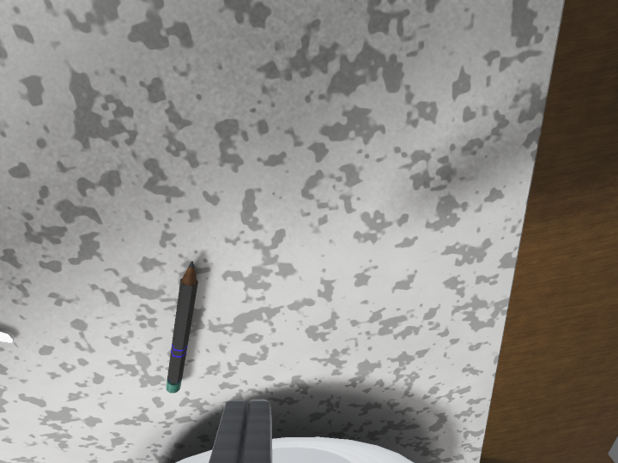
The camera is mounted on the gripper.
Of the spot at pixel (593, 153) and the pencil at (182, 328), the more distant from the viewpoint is the spot at pixel (593, 153).
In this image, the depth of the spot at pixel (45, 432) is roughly 0.215 m.
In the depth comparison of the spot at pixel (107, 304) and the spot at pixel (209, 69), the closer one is the spot at pixel (209, 69).
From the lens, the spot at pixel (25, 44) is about 0.112 m away.
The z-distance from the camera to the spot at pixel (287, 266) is 0.168 m.
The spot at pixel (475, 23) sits 0.122 m from the camera.
